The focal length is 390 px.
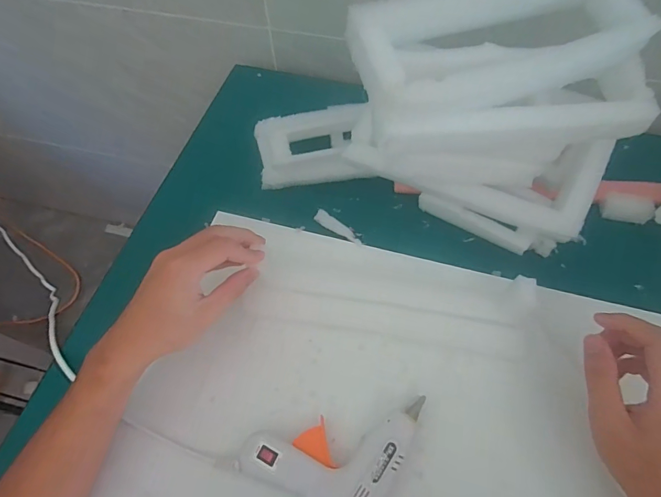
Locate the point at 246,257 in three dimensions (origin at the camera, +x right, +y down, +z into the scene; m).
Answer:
(-0.074, 0.007, 0.353)

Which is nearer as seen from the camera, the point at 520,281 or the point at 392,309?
the point at 520,281

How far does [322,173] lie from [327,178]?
1.3 centimetres

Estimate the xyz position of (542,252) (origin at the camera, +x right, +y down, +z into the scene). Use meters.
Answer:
(0.238, 0.004, 0.435)

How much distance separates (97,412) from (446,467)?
288 mm

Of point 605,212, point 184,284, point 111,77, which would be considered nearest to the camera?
point 184,284

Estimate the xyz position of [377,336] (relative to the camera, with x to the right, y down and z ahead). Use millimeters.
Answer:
(47, 87, 397)

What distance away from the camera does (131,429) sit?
34.7 cm

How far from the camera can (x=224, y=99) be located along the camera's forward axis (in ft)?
1.902

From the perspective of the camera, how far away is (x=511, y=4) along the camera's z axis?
0.328 metres

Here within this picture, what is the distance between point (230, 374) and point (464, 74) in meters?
0.331

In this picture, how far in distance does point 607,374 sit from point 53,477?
40.6 cm

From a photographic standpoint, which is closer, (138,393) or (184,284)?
(184,284)

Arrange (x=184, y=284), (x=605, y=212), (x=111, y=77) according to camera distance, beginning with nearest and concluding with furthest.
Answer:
(x=184, y=284) < (x=605, y=212) < (x=111, y=77)

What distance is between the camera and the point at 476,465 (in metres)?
0.351

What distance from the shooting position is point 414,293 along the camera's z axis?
40.3cm

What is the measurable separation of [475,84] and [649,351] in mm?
226

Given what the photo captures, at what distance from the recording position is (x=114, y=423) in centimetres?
32.3

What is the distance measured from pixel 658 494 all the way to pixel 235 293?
0.338 m

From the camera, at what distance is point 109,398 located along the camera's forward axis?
313 mm

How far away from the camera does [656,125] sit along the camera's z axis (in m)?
0.557

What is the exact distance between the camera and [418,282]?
40.4cm

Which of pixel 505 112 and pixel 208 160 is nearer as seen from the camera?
pixel 505 112
